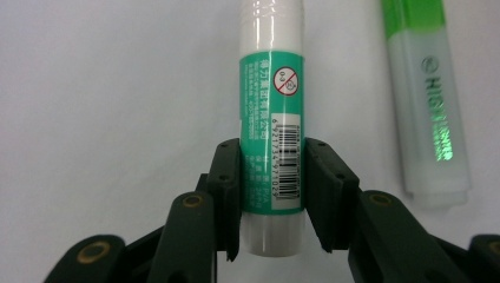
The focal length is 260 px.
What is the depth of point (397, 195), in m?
0.126
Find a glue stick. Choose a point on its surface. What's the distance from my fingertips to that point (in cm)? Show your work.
Where the fingertips would meet: pixel (271, 158), depth ≈ 11.4 cm
Glue stick: pixel (271, 61), depth ≈ 7.9 cm
Forward = object depth - fingertip depth = 7.9 - 11.4 = -3.5 cm
Right of the fingertips ≈ -0.3 cm
Down from the fingertips ≈ -3.2 cm
Straight-line distance = sqrt(forward^2 + right^2 + down^2) = sqrt((-3.5)^2 + (-0.3)^2 + (-3.2)^2) = 4.8 cm
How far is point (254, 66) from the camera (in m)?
0.081
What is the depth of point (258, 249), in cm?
8.2
